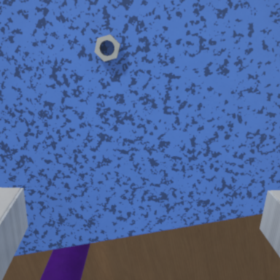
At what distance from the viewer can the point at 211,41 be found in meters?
0.16

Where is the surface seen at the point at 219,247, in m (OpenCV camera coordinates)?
(0.353, 0.482, 1.315)

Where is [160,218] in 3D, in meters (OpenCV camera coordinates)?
(0.014, 0.054, 0.201)

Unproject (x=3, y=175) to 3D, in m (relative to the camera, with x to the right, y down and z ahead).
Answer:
(-0.093, 0.025, 0.192)

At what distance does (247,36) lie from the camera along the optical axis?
0.16 m

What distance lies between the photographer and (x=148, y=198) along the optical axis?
0.20 meters

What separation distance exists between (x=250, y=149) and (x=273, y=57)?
5.6 centimetres

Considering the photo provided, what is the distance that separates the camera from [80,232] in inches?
8.09

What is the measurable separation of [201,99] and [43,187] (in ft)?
0.39

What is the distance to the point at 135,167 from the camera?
0.620 ft

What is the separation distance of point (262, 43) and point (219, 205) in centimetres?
10.4

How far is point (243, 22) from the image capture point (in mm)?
161

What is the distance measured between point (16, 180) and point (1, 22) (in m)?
0.10

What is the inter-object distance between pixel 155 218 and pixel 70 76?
0.362 feet

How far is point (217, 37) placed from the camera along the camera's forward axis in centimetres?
16.4

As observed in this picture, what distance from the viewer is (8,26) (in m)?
0.16

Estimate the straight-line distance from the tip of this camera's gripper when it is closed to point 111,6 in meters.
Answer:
0.11

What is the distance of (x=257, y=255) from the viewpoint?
1325 mm

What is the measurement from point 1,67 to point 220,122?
13.7cm
